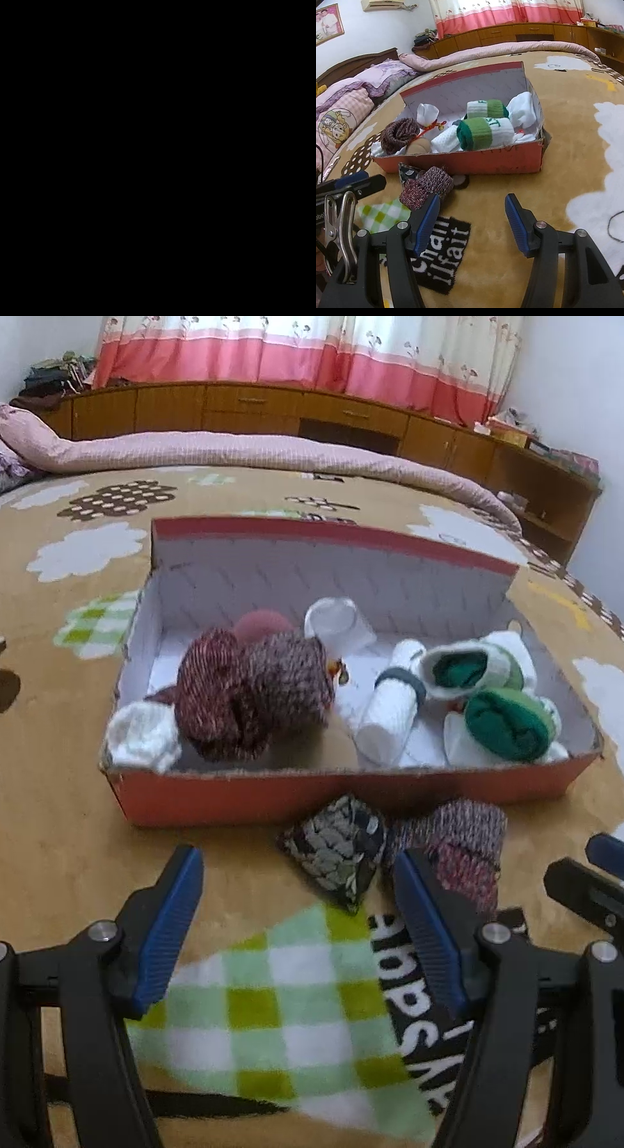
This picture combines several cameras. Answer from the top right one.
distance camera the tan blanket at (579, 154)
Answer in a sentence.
I'd say 6.1 inches.
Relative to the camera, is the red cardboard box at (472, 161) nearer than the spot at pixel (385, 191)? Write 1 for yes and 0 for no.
1
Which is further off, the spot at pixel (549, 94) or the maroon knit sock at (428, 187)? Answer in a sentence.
I think the spot at pixel (549, 94).
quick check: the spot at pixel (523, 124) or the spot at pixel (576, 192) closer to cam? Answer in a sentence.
The spot at pixel (576, 192) is nearer the lens.
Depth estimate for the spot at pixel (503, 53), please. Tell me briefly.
Somewhere near 32.1 inches.
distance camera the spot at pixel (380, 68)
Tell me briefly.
34.7 inches or so.
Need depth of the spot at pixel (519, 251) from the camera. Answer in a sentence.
I'd say 4.2 inches.
